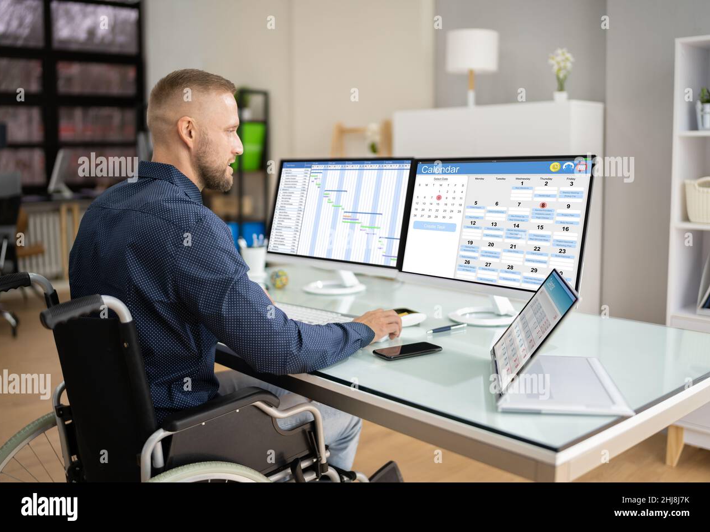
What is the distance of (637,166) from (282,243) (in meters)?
2.11

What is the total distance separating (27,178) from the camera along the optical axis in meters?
6.86

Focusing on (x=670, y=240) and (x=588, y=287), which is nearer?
(x=670, y=240)

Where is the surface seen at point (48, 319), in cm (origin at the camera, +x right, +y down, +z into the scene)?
(-49, 9, 113)

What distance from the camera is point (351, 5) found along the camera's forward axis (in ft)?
19.4

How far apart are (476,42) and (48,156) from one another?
4.61 m

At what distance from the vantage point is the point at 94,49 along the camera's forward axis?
23.0ft

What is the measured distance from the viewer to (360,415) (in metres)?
1.51

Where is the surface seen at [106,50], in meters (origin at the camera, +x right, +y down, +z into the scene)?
(-2.49, -2.15, 7.06)

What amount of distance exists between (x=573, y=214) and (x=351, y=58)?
441 cm

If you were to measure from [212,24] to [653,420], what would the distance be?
6.33 metres

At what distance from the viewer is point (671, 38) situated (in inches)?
136

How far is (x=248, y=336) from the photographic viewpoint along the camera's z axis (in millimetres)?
1477

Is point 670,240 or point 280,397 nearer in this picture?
point 280,397

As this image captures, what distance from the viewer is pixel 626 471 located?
108 inches

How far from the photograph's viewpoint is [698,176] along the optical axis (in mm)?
3251

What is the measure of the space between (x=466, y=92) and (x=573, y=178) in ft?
10.1

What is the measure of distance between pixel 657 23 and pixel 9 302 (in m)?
5.38

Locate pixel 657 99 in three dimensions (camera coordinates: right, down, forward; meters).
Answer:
(1.53, -0.84, 3.55)

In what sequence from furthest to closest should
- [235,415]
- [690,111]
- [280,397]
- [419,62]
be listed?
[419,62], [690,111], [280,397], [235,415]

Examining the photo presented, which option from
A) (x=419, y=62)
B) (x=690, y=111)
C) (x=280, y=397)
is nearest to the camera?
(x=280, y=397)

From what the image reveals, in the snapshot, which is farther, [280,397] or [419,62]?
[419,62]

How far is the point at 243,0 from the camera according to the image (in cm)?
682
